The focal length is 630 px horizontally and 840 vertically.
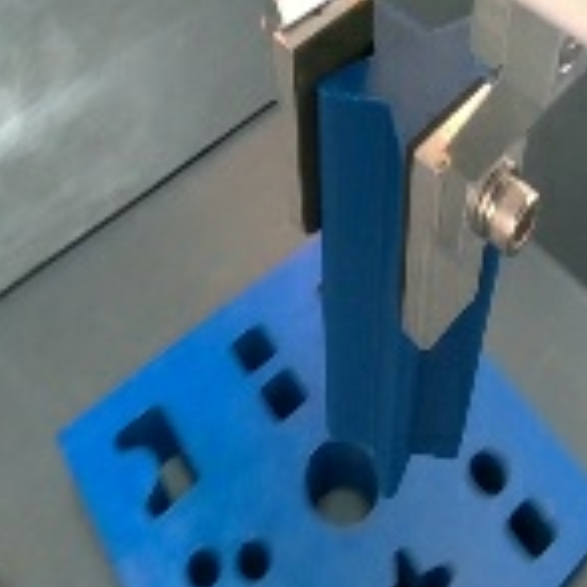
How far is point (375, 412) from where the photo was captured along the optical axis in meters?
0.180

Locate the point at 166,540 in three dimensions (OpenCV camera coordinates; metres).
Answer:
(-0.068, 0.100, 0.335)

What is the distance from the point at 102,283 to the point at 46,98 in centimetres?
11.5

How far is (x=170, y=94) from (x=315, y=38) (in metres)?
0.434

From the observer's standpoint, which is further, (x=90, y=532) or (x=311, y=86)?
(x=90, y=532)

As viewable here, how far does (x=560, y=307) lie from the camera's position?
0.454 metres

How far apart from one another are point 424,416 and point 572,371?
0.291m

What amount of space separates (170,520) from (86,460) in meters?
0.059

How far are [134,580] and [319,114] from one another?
0.251m

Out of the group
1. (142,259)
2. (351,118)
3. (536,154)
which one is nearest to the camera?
(351,118)

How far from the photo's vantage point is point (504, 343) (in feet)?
1.451

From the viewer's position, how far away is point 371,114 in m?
0.132

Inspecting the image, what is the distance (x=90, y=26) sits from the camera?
1.713ft

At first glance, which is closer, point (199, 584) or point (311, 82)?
point (311, 82)

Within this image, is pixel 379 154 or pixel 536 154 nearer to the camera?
pixel 379 154

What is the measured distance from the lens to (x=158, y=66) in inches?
21.34

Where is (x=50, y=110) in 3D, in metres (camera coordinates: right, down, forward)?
(-0.185, -0.104, 0.508)

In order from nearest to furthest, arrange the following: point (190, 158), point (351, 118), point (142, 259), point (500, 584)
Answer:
point (351, 118) → point (500, 584) → point (142, 259) → point (190, 158)

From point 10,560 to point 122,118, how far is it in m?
0.270

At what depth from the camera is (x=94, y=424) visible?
375 mm

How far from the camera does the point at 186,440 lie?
36.5 cm

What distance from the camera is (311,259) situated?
42.6cm

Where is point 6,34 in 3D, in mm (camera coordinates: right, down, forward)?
(-212, -143, 498)
